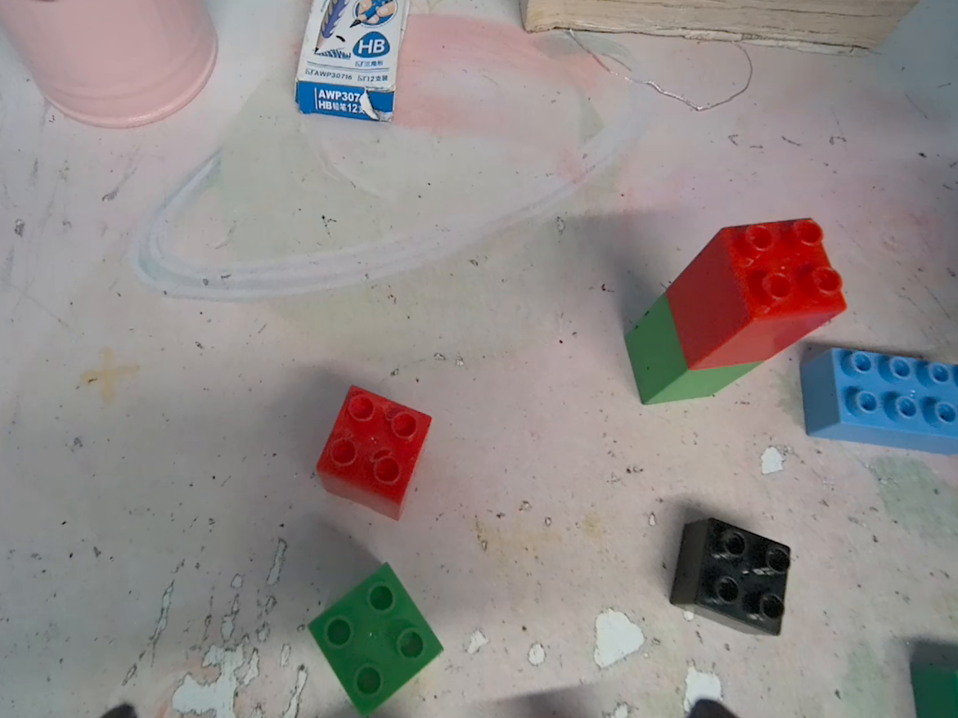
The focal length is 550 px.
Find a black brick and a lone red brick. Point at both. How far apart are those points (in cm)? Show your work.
Black brick: at (730, 575), depth: about 20.3 cm
Lone red brick: at (374, 450), depth: about 19.0 cm
Offset in the image plane: about 13.7 cm
Depth offset = 20.3 - 19.0 = 1.3 cm
Straight-line distance = sqrt(offset in the image plane^2 + depth offset^2) = sqrt(13.7^2 + 1.3^2) = 13.8 cm
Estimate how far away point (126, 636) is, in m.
0.21
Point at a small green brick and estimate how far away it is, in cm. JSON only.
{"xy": [374, 639], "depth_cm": 17.4}
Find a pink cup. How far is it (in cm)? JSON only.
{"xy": [87, 1], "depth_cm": 22.2}
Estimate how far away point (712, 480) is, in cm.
23.3
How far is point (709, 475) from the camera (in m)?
0.23
